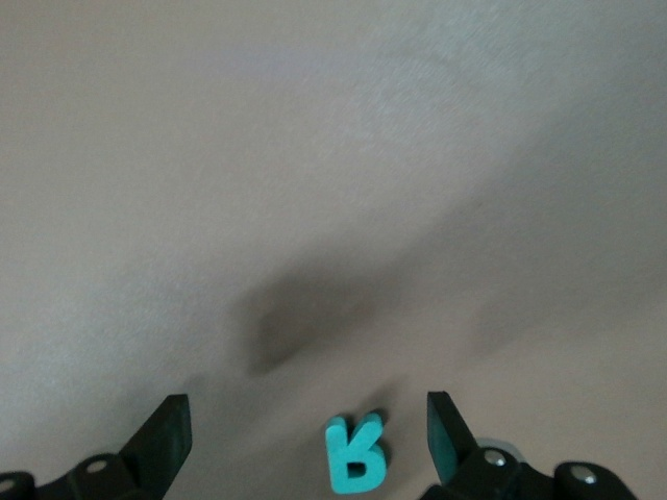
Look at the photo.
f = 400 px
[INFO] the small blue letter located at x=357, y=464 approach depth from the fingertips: 2 centimetres
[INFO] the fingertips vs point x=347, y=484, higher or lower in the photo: higher
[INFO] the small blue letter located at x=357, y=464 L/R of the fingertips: right
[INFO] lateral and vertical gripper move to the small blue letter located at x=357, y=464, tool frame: right: 2 centimetres / down: 4 centimetres
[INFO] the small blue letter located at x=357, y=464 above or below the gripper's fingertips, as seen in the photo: below
